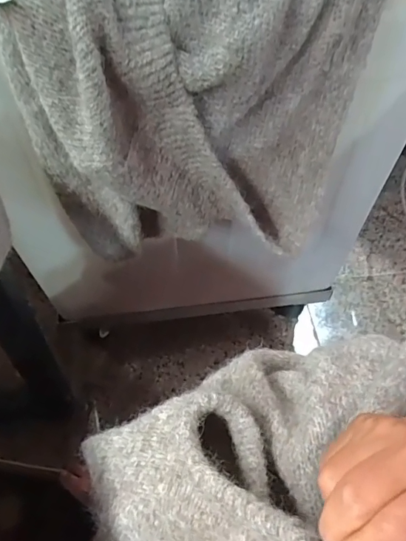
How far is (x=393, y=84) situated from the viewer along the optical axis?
0.58 metres

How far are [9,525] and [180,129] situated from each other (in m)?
0.80

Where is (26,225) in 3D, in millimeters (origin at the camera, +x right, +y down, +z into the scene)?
(-267, -66, 704)

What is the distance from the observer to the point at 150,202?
51.0 centimetres

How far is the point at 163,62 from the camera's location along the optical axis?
1.389 feet

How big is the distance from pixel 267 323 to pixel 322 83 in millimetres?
737

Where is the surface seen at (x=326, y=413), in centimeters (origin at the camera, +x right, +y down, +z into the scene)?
(8.6, 10.0, 30.8)

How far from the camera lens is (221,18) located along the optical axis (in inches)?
16.47

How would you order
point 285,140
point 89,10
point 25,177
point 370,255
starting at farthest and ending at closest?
point 370,255
point 25,177
point 285,140
point 89,10

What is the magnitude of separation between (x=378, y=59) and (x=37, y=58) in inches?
15.02

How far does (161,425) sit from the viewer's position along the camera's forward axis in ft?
1.10

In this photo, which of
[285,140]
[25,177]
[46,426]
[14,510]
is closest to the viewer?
[285,140]

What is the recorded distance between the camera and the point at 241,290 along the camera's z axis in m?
0.94

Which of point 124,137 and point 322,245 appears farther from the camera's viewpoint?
point 322,245

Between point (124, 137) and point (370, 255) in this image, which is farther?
point (370, 255)

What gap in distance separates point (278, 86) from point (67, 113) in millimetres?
222

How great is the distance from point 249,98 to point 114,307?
534 mm

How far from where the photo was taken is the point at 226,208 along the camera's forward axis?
0.58 m

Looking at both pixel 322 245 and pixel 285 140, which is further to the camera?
pixel 322 245

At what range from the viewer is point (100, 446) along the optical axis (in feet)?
1.18

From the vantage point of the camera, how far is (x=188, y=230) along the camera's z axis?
2.068 feet

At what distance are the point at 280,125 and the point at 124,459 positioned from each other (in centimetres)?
38.6

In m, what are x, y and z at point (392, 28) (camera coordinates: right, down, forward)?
(0.202, -0.256, 0.504)
